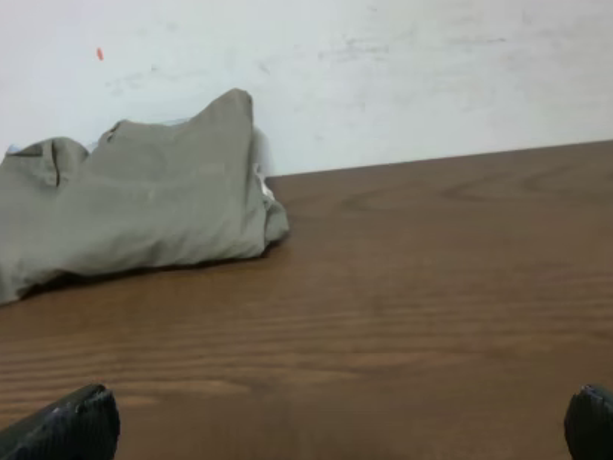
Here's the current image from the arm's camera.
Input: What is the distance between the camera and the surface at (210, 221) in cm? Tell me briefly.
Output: 43.7 cm from the camera.
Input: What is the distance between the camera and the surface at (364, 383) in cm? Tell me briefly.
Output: 31.6 cm from the camera.
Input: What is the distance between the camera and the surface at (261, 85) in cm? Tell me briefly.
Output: 56.8 cm from the camera.
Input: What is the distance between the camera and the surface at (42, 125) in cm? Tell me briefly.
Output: 58.6 cm from the camera.
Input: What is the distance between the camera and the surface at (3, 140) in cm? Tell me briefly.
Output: 59.4 cm from the camera.
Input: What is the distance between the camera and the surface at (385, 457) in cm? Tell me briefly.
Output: 26.7 cm from the camera.
